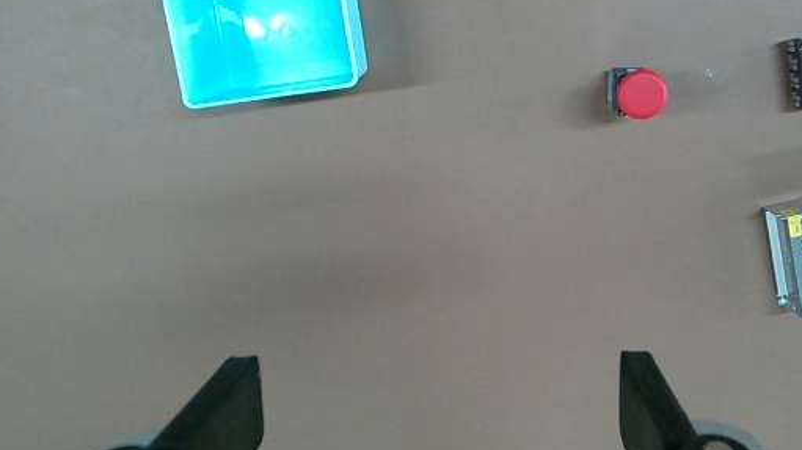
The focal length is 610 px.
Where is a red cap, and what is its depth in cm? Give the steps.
Pixel: (642, 91)
Edges: (617, 94), (667, 94)
Apparent span = 667 − 617 = 50 px
True span ≈ 3.8 cm
Depth = focal length × true span / apparent span = 610 × 3.8 / 50 = 46.4 cm
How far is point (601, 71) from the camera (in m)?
0.541
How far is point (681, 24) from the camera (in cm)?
53.2
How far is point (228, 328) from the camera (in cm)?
58.7
